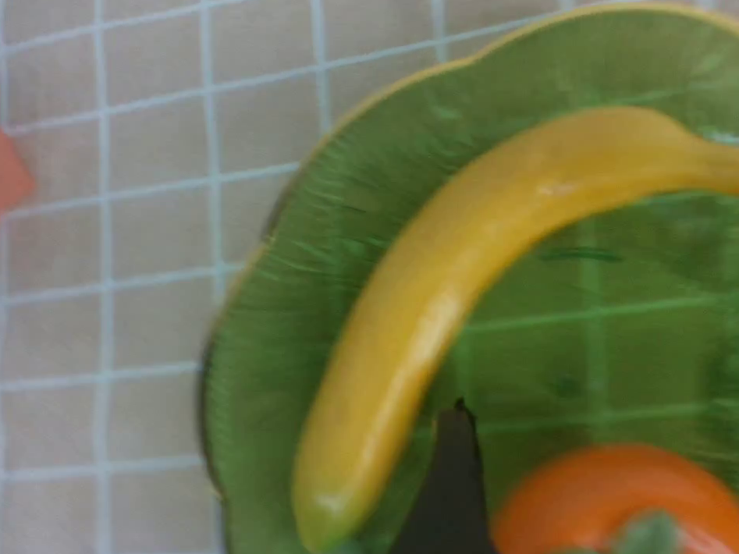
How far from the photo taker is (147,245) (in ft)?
1.012

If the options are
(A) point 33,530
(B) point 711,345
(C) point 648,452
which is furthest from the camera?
(A) point 33,530

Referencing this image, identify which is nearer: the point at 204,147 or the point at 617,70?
the point at 617,70

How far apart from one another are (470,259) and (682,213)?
0.247 ft

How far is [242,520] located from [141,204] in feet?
0.471

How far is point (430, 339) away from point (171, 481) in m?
0.139

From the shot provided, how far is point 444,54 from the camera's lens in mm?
289

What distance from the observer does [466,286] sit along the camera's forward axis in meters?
0.223

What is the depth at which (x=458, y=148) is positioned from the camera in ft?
0.837

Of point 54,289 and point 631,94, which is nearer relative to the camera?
point 631,94

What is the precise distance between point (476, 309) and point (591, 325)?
39 mm

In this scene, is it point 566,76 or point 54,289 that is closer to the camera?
point 566,76

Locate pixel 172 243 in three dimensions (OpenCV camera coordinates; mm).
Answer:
(-85, -15, 306)

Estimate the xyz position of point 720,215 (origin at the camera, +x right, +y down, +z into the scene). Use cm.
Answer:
(11.5, -2.0, 23.3)

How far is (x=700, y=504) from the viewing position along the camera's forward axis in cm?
18.7

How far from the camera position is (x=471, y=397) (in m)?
0.248

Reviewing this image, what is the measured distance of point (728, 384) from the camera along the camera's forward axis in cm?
23.0

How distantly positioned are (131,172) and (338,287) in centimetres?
11.9

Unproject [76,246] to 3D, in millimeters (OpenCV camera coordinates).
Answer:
(-130, -14, 315)

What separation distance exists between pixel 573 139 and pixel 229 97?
158 millimetres

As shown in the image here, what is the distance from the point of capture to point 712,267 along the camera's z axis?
0.772 ft

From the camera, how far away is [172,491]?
290 mm

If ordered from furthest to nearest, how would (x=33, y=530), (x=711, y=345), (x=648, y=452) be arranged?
(x=33, y=530)
(x=711, y=345)
(x=648, y=452)
